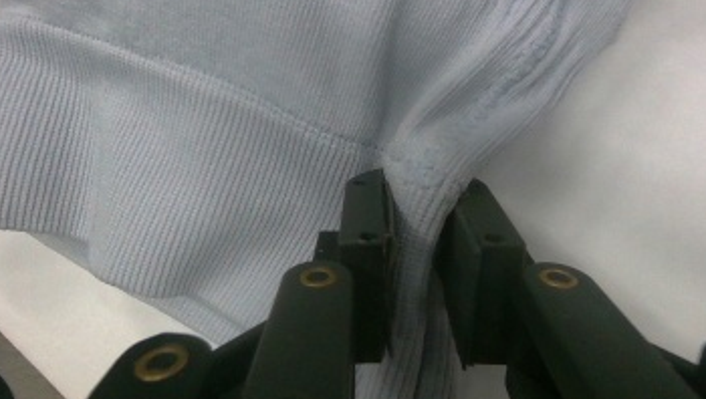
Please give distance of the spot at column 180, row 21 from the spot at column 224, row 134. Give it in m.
Approx. 0.036 m.
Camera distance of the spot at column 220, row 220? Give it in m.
Approx. 0.118 m.
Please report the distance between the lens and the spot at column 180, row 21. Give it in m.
Approx. 0.123 m.
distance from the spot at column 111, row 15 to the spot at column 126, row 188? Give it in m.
Approx. 0.051 m.
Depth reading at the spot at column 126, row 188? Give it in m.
Approx. 0.122 m.
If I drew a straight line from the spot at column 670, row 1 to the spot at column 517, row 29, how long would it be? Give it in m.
Approx. 0.067 m.
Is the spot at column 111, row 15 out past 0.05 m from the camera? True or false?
True.
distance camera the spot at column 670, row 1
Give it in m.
Approx. 0.132 m.
